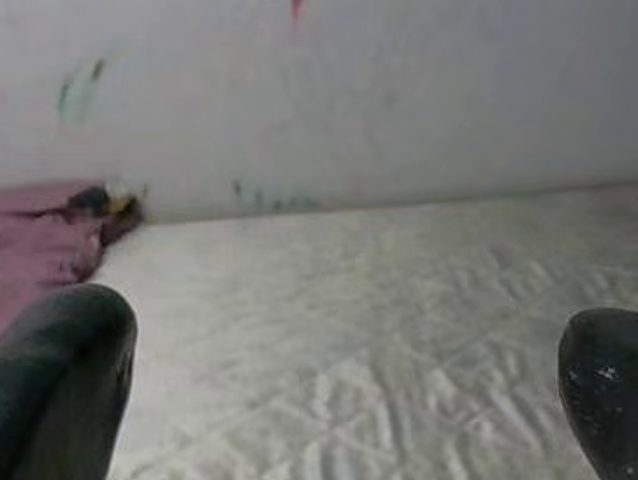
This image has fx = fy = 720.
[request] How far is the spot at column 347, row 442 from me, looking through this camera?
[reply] About 0.729m
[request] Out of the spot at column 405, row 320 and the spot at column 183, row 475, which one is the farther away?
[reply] The spot at column 405, row 320
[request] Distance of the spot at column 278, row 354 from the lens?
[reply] About 0.908m
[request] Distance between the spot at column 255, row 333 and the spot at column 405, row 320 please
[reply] About 0.202m
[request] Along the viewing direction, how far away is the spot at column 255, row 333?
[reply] About 0.963m
